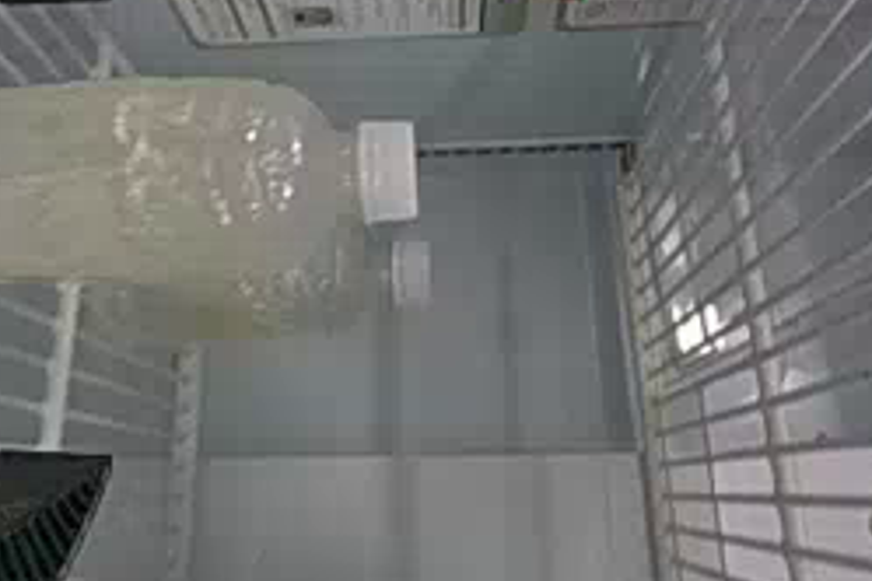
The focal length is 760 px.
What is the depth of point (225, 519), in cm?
44.9
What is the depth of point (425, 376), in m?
0.481
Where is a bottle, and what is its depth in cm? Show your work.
Pixel: (148, 183)
Endpoints: (147, 78), (147, 281)
Span in the image = 281 - 78 = 203 px
True span ~ 6.0 cm
Depth = focal length * true span / span in the image = 760 * 6.0 / 203 = 22.5 cm
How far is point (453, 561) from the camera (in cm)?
43.1
